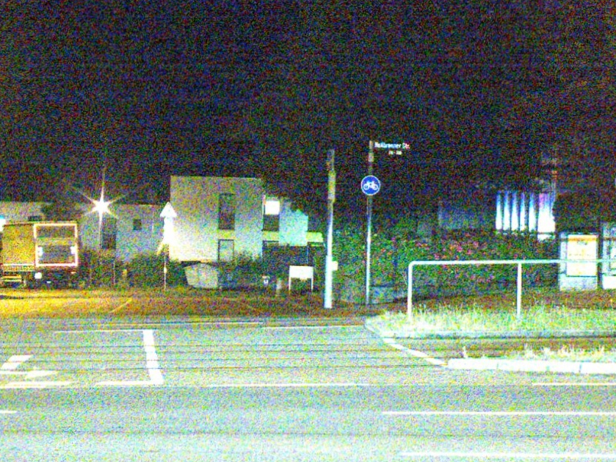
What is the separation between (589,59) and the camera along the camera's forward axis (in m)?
52.2

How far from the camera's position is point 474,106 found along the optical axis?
57.8 metres

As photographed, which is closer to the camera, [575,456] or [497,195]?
[575,456]

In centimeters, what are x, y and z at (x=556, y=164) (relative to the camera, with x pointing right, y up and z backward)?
(583, 154, -5921)

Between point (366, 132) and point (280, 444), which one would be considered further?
point (366, 132)

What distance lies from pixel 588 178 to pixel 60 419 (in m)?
44.5

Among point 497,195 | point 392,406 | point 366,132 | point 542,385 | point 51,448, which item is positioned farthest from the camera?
point 497,195

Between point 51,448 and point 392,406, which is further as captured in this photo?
point 392,406

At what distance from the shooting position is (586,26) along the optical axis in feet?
168

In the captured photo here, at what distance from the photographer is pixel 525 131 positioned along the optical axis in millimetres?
58251

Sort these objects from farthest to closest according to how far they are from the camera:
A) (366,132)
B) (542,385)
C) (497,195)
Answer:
(497,195)
(366,132)
(542,385)

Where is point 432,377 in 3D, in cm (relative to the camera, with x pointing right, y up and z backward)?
(124, -143, -2488)

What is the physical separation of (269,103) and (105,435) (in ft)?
203

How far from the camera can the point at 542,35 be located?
52783 mm

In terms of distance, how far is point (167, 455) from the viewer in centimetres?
1684

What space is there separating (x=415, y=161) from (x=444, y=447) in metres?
41.3

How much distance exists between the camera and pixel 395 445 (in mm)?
17855

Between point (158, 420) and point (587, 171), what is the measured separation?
146 feet

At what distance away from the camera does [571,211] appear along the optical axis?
6339 centimetres

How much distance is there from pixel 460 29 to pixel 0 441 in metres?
41.1

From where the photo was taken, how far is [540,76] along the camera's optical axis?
5876 cm

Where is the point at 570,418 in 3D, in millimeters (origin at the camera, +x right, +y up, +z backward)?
(2091, -1480, -20051)

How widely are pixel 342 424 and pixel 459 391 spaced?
352 cm
